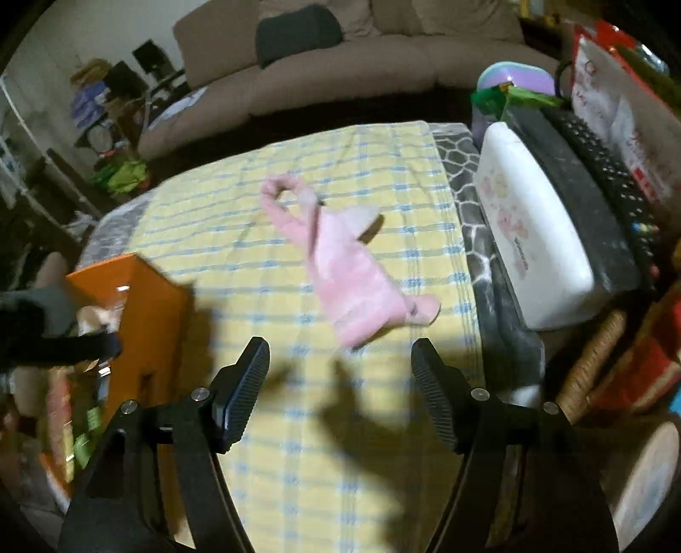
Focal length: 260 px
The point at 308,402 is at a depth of 0.19 m.
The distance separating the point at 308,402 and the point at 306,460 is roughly 0.05 m.
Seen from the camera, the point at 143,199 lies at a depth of 0.46 m.
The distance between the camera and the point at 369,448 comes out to 0.16 m.
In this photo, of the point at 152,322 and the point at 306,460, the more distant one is the point at 152,322.
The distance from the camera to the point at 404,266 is 0.23 m.
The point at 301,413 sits 0.19 m from the camera.
